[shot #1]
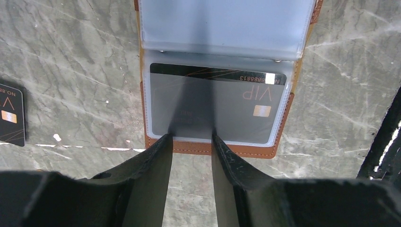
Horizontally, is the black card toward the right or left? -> left
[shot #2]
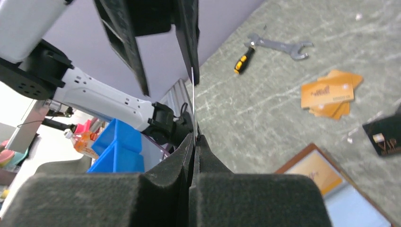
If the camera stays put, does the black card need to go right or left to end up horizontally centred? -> left
